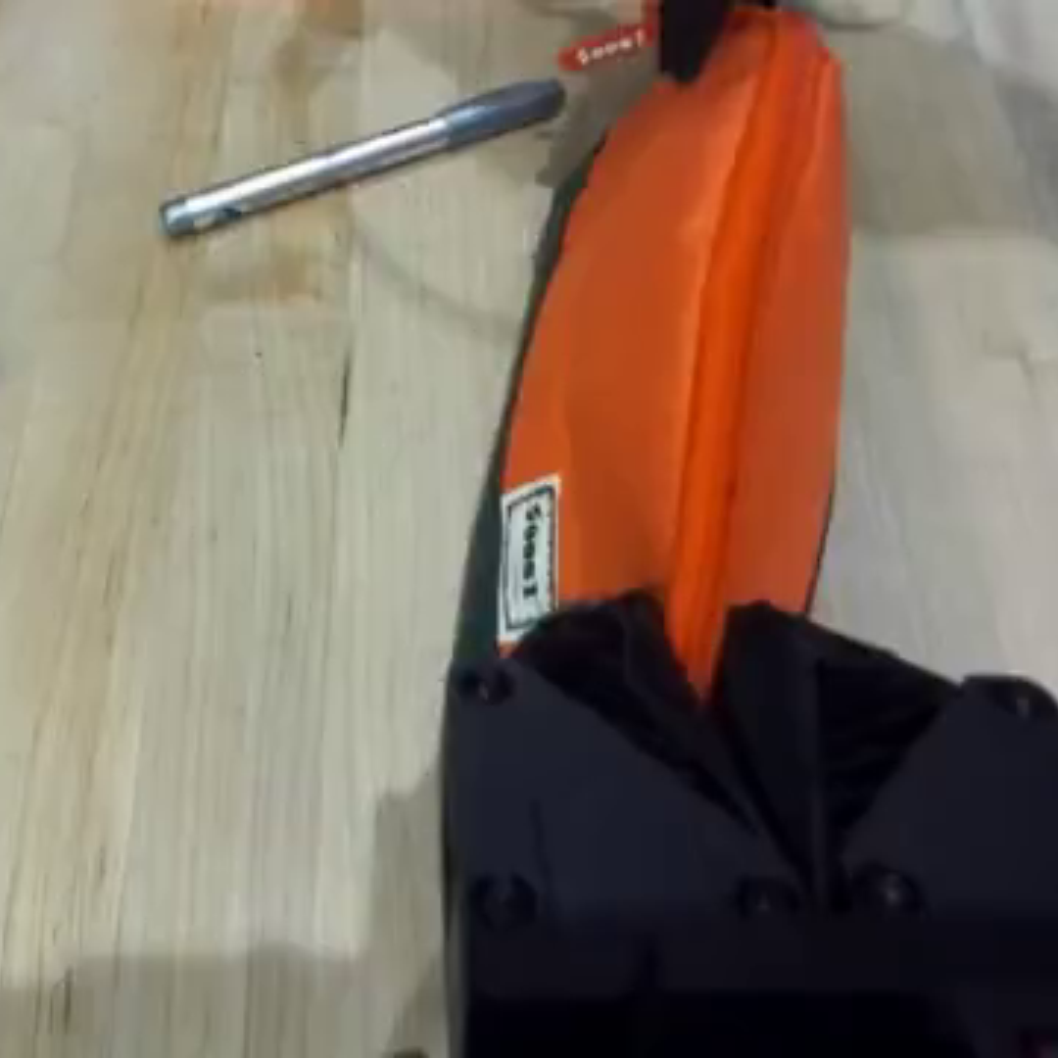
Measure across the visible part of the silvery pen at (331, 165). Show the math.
Physical size ≈ 14.3 cm
Endpoints: (159, 221), (565, 91)
Size in pixels = sqrt((565 - 159)^2 + (221 - 91)^2) = 426 px
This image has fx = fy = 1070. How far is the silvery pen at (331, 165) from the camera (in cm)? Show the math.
Depth = focal length * physical size / size in pixels = 1070 * 14.3 / 426 = 35.9 cm
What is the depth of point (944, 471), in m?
0.314
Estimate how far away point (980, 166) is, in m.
0.368
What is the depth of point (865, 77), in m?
0.384
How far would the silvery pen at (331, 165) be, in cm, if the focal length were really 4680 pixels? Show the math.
Depth = focal length * physical size / size in pixels = 4680 * 14.3 / 426 = 157.1 cm
